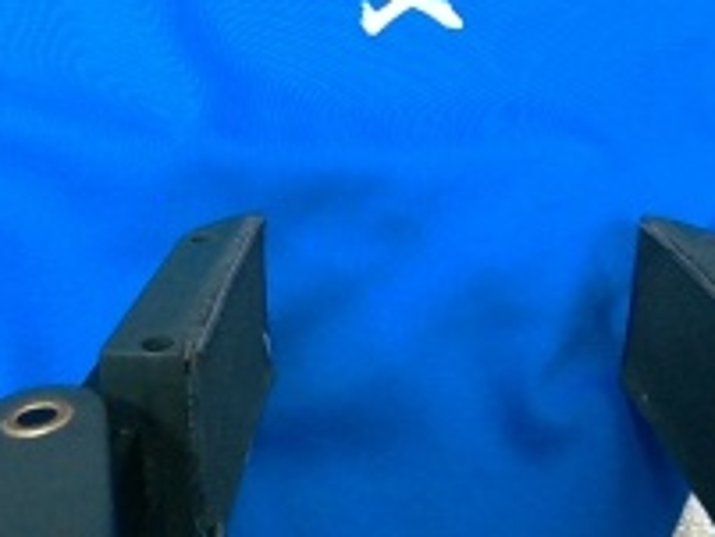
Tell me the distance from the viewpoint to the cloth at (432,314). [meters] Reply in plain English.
Along the camera's viewing axis, the cloth at (432,314) is 0.107 meters out.

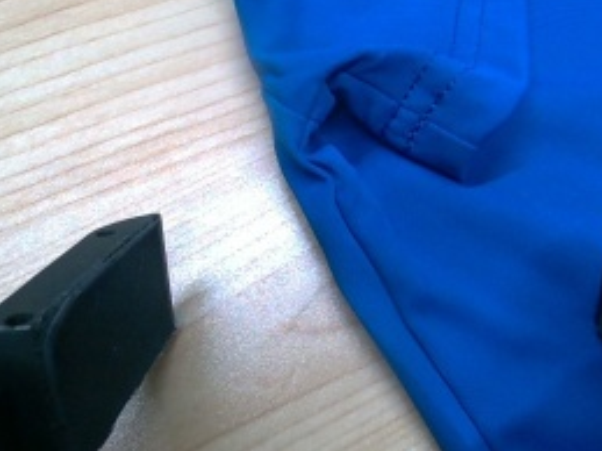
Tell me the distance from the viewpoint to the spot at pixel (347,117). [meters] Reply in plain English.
Along the camera's viewing axis, the spot at pixel (347,117) is 0.112 meters out.

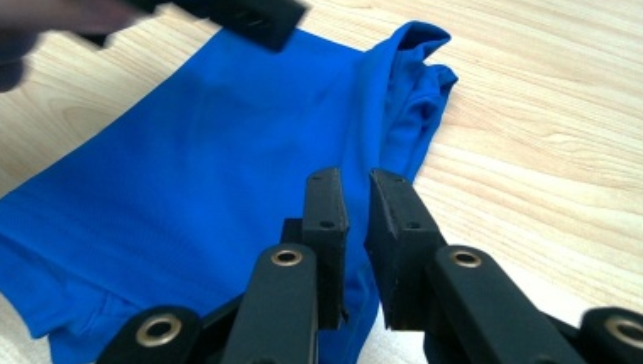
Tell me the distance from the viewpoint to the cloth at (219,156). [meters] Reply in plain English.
Along the camera's viewing axis, the cloth at (219,156) is 0.195 meters out.

